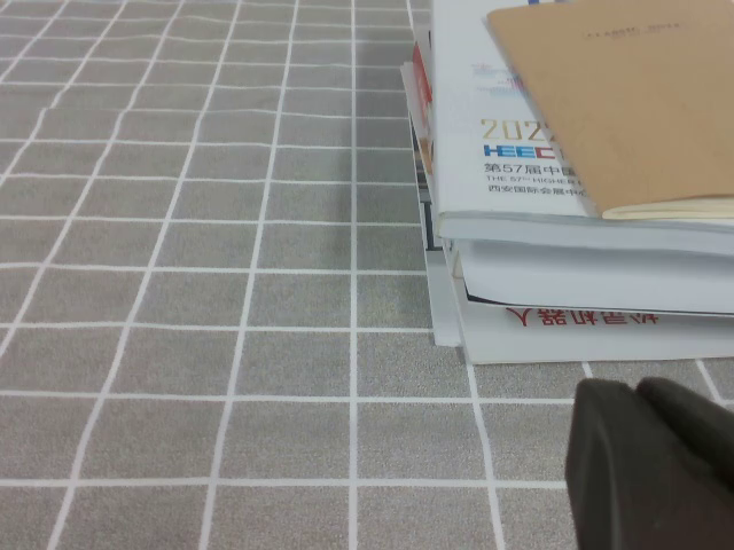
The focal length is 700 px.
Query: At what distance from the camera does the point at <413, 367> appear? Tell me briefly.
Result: The camera is 0.29 m from the point at <413, 367>.
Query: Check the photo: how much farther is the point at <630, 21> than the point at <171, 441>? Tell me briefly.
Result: The gap is 0.11 m.
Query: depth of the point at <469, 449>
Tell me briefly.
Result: 0.26 m from the camera.
